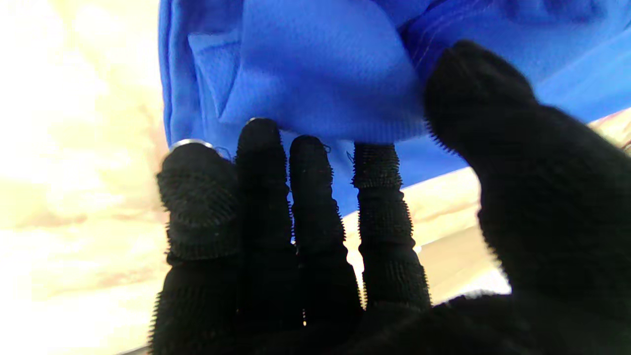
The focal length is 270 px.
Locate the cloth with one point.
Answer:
[316,74]

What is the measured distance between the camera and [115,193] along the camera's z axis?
16.4 centimetres

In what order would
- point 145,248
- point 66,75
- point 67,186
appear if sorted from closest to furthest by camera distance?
point 66,75 < point 67,186 < point 145,248

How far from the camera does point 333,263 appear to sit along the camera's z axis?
98 mm

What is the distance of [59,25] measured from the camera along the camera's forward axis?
0.310ft

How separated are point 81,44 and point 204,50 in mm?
45

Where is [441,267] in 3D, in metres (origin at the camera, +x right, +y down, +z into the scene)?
(0.238, 0.173, 0.514)

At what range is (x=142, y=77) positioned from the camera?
0.118 metres

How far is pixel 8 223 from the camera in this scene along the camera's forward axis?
15.6cm

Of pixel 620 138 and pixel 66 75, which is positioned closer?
pixel 66 75

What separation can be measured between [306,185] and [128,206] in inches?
5.48

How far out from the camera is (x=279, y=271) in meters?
0.085

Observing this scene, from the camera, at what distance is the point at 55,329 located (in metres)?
0.294

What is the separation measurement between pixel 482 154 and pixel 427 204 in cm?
32.1

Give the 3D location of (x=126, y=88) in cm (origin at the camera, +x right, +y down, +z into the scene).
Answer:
(-8.5, -3.9, 11.9)

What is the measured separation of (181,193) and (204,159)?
1.0cm

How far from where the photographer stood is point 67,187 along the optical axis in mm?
149

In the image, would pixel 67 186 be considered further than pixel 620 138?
No
